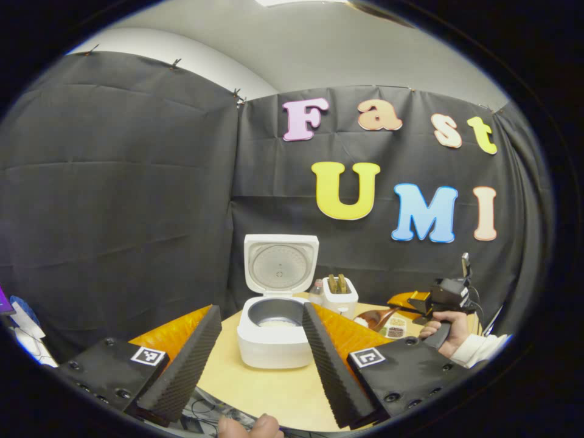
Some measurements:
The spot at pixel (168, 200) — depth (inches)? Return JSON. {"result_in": 32}
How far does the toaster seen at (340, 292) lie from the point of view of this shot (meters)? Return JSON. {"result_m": 0.74}
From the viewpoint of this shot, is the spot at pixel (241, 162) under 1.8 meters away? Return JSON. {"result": true}
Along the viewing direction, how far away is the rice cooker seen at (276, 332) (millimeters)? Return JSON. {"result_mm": 441}
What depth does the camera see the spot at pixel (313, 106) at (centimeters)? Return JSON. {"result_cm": 108}
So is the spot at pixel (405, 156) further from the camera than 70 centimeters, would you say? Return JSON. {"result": true}
